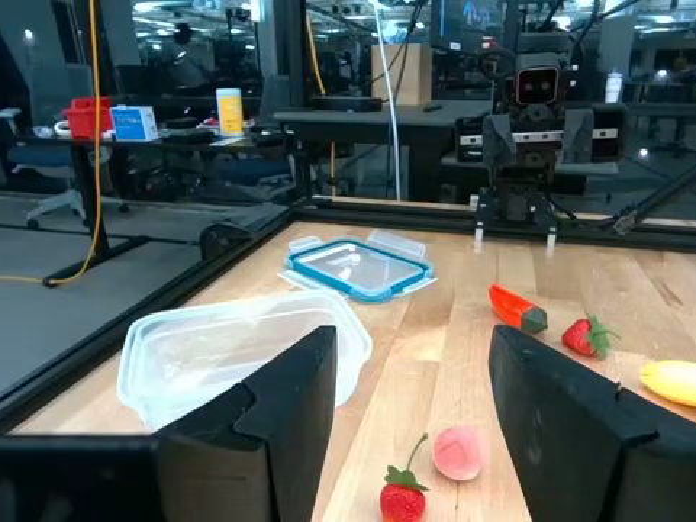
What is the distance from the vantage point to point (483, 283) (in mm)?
567

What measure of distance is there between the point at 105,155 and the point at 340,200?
351.2 centimetres

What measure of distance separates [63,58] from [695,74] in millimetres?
4550

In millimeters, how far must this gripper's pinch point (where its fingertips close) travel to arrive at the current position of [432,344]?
345

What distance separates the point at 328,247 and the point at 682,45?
3401mm

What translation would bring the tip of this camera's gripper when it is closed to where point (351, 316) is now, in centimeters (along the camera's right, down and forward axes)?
(-1.3, 2.7, 29.2)

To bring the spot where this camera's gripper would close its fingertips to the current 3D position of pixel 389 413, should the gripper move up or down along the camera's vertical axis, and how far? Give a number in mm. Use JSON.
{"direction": "down", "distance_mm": 96}

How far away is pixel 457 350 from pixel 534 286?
181 mm

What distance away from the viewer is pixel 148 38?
3638 mm

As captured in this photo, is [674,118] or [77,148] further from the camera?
[674,118]

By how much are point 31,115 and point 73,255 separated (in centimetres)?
152.2

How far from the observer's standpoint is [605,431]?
6.0 cm

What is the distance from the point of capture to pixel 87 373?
41.0 centimetres

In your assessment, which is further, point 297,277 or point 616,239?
point 616,239

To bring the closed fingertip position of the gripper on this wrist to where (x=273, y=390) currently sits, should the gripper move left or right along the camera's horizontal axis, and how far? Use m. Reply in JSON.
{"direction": "left", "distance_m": 0.028}

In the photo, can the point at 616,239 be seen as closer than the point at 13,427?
No

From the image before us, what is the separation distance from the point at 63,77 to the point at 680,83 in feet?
13.841

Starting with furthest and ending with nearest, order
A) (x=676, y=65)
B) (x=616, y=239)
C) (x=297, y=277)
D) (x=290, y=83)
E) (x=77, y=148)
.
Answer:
(x=676, y=65), (x=77, y=148), (x=290, y=83), (x=616, y=239), (x=297, y=277)

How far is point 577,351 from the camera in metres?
0.415

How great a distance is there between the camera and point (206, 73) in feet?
11.930

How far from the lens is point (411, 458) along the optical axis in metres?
0.311

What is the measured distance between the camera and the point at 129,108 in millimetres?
2128

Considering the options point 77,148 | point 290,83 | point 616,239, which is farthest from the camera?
point 77,148

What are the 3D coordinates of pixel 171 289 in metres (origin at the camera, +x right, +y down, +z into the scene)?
(-0.197, 0.032, 0.537)

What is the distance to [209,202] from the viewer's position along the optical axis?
391.5 cm

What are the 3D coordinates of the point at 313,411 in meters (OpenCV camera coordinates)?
(-0.006, 0.025, 0.080)

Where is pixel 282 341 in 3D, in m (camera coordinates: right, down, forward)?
(-0.060, 0.074, 0.432)
